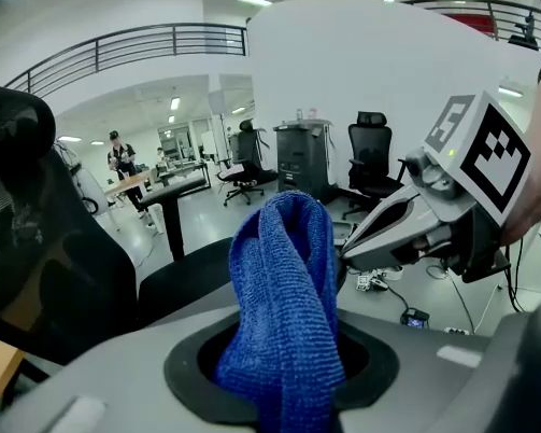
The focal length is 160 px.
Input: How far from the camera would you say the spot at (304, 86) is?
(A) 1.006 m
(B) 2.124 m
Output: (B)
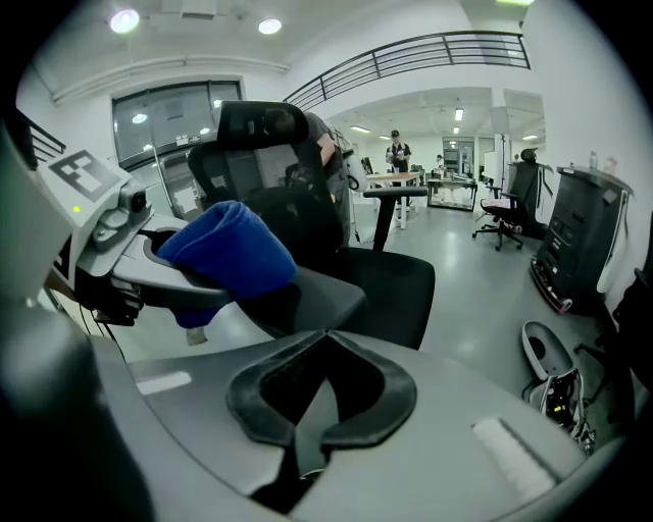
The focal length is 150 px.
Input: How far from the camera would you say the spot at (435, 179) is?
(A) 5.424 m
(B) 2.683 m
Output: (B)
